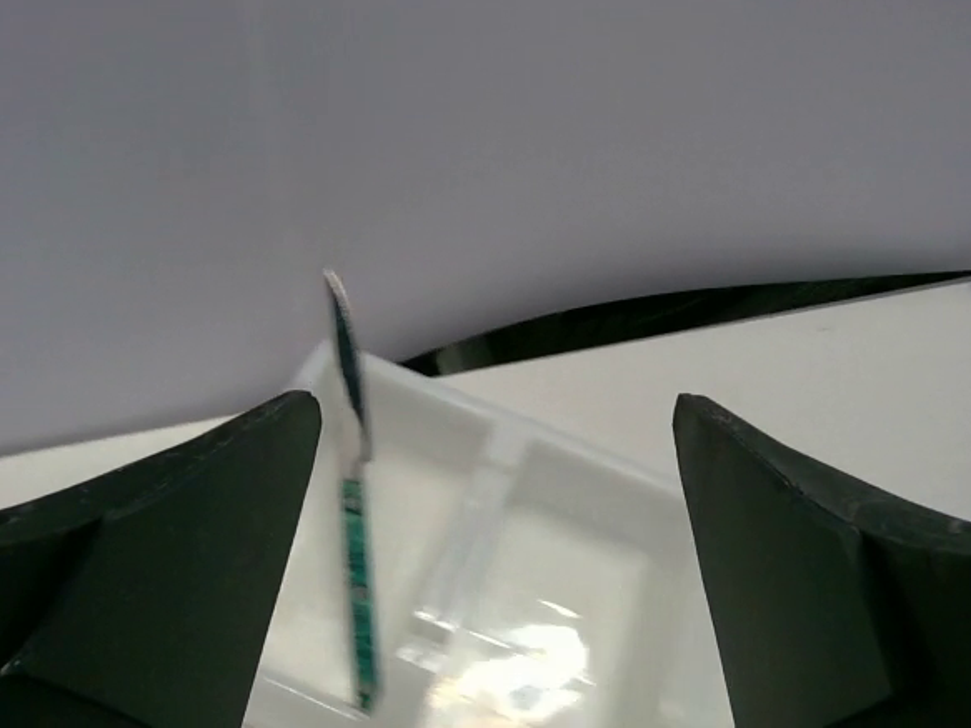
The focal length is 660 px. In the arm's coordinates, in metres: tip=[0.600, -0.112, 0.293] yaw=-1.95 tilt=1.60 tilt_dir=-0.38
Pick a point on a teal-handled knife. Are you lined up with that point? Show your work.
Teal-handled knife: at (353, 487)
Where the gripper would land if lowered straight down: (417, 662)
Gap right in the image ≈ -0.045 m
Gap up in the image ≈ 0.088 m
Image right, in the arm's axes = (cos(yaw), sin(yaw)) = (cos(-1.95), sin(-1.95)) = (-0.370, -0.929)
Image up, in the arm's axes = (-sin(yaw), cos(yaw)) = (0.929, -0.370)
Move = gap right × image right + gap up × image up = -0.045 × (-0.370, -0.929) + 0.088 × (0.929, -0.370) = (0.098, 0.009) m
Target = tip + move = (0.600, -0.112) + (0.098, 0.009) = (0.698, -0.103) m
Distance to move = √(0.098² + 0.009²) = 0.098 m
Lined up (within 0.02 m)? 0.098 ≥ 0.02, so no
